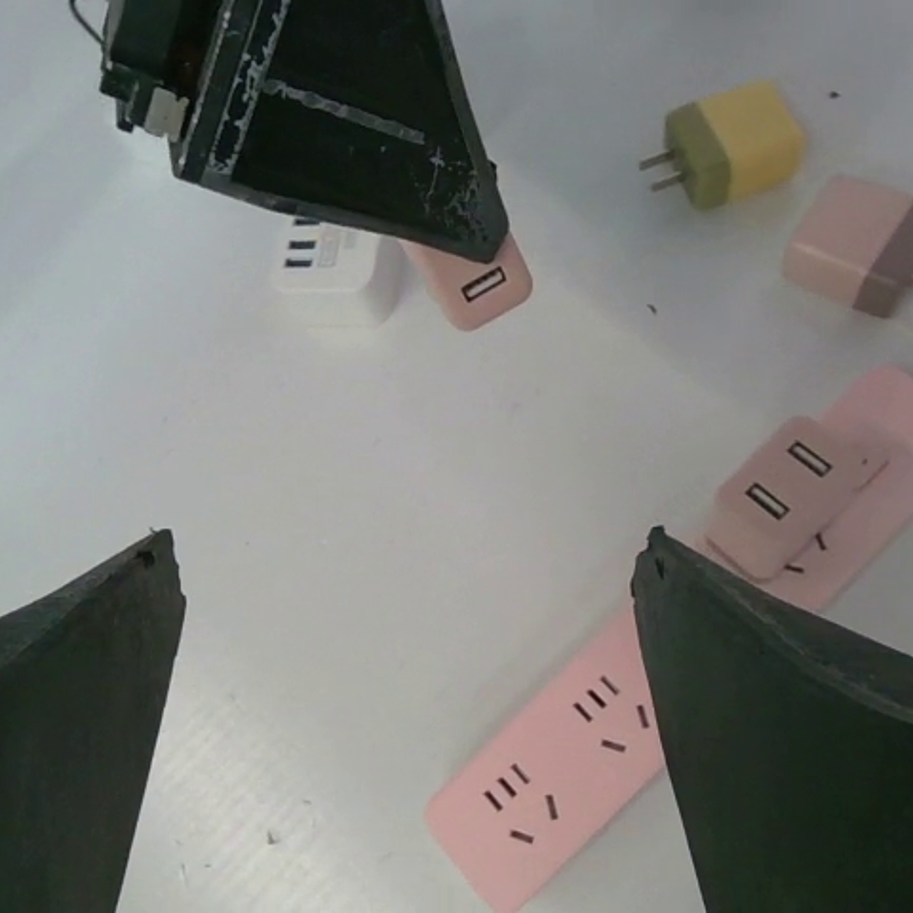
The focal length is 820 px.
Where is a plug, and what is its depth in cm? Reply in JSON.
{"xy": [733, 137], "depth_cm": 33.6}
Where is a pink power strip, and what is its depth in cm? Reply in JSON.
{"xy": [569, 759], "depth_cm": 27.0}
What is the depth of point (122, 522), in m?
0.38
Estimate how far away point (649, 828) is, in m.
0.28
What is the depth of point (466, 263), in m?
0.22
